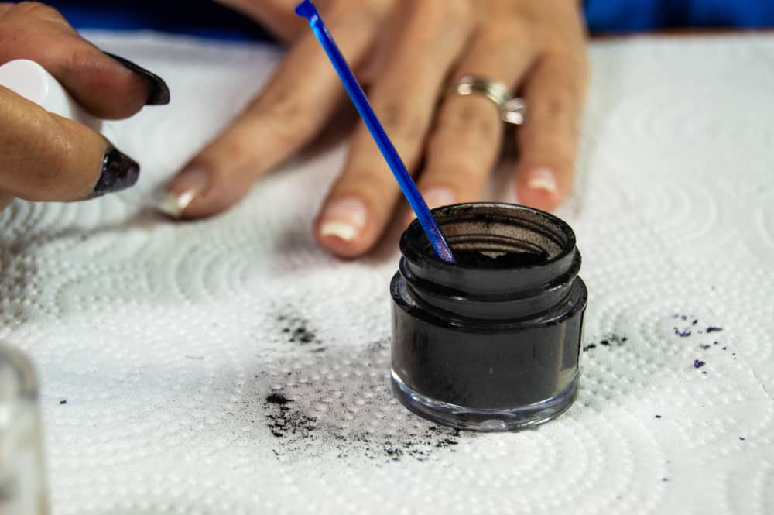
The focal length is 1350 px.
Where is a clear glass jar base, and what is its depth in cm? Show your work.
Position in the image: (484, 415)
Edges: (395, 395), (565, 410)
Size in the image = √((565 − 395)² + (410 − 395)²) = 171 px
Real size ≈ 3.0 cm
Depth = focal length × real size / size in the image = 1350 × 3.0 / 171 = 23.7 cm
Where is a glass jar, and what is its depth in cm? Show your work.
Position in the image: (489, 319)
Edges: (472, 427), (506, 204)
Size in the image = √((506 − 472)² + (427 − 204)²) = 226 px
Real size ≈ 3.9 cm
Depth = focal length × real size / size in the image = 1350 × 3.9 / 226 = 23.3 cm
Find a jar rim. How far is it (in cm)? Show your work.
Position in the image: (469, 213)
Edges: (401, 238), (571, 228)
Size in the image = √((571 − 401)² + (238 − 228)²) = 170 px
Real size ≈ 3.0 cm
Depth = focal length × real size / size in the image = 1350 × 3.0 / 170 = 23.8 cm
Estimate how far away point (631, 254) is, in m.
0.30
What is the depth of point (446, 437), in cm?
23.5
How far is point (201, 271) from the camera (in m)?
0.29
